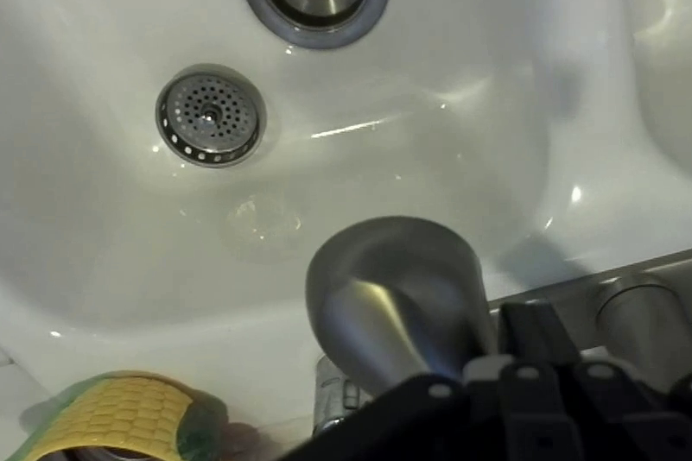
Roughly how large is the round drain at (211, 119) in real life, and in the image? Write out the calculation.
True span ≈ 8.3 cm
Edge pixels: (157, 119), (262, 119)
Apparent span = 262 − 157 = 105 px
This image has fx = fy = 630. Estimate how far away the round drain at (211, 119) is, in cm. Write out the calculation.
Distance = focal length × true span / apparent span = 630 × 8.3 / 105 = 49.8 cm
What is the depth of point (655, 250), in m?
0.40
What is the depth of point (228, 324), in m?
0.43
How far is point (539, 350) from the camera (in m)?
0.14
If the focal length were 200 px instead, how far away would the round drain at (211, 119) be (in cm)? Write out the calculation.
Distance = focal length × true span / apparent span = 200 × 8.3 / 105 = 15.8 cm
